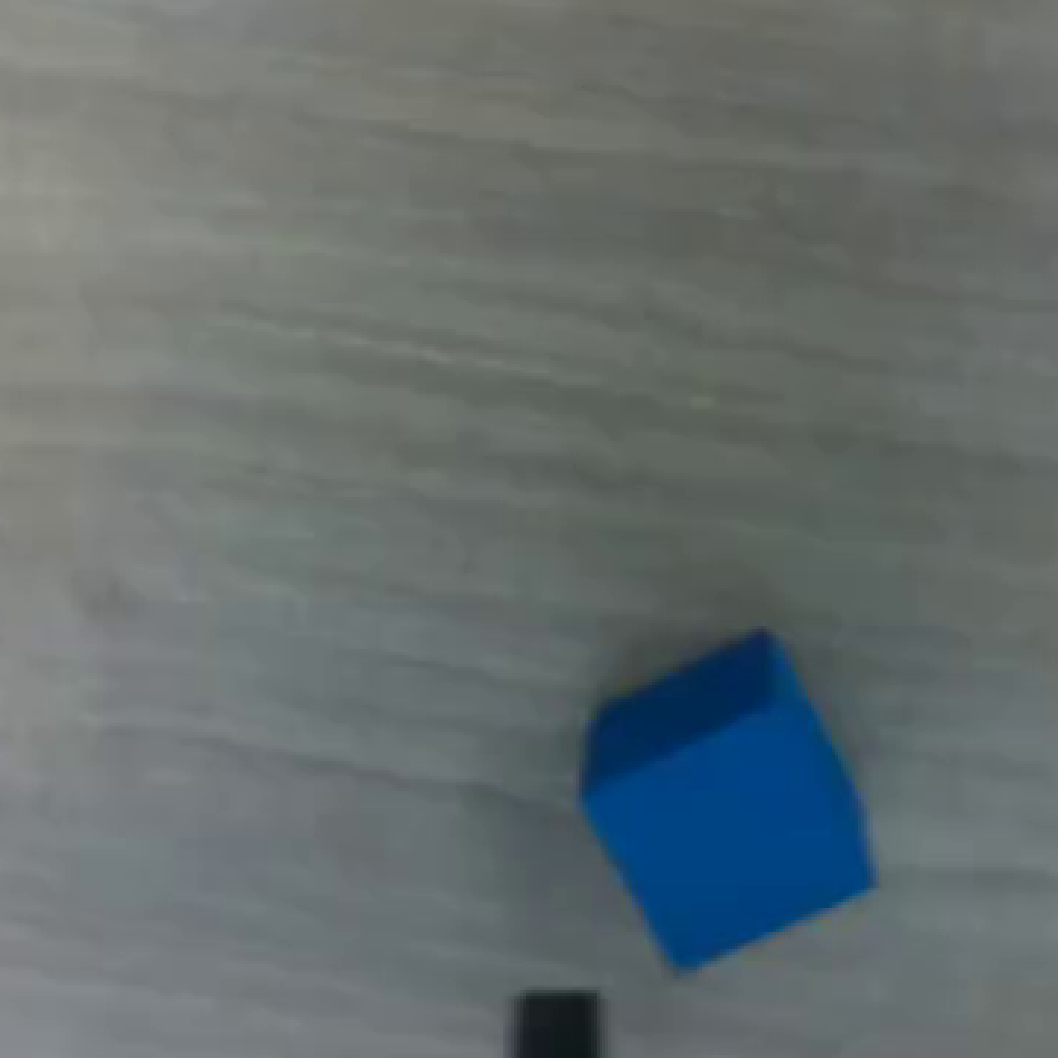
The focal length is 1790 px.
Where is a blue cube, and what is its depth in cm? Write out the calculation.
Location: (721, 806)
Edge pixels: (660, 680), (783, 927)
Size in the image = √((783 - 660)² + (927 - 680)²) = 276 px
Real size ≈ 3.3 cm
Distance = focal length × real size / size in the image = 1790 × 3.3 / 276 = 21.4 cm
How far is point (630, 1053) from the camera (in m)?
0.240
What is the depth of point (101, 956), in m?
0.242
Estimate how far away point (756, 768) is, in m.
0.200
